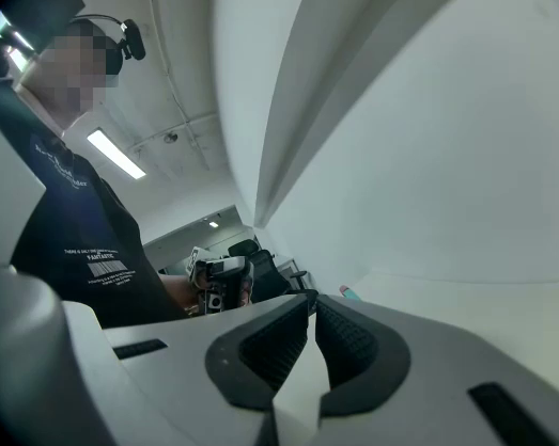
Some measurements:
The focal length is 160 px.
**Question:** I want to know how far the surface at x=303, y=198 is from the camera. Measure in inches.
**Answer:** 35.7 in

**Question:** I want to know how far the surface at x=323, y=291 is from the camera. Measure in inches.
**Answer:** 53.0 in

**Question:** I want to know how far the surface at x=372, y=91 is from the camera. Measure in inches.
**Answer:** 10.7 in

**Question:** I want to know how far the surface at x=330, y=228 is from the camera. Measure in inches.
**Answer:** 29.7 in

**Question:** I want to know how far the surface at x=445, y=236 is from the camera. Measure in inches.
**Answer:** 10.1 in

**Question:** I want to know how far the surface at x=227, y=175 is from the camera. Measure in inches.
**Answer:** 136.9 in

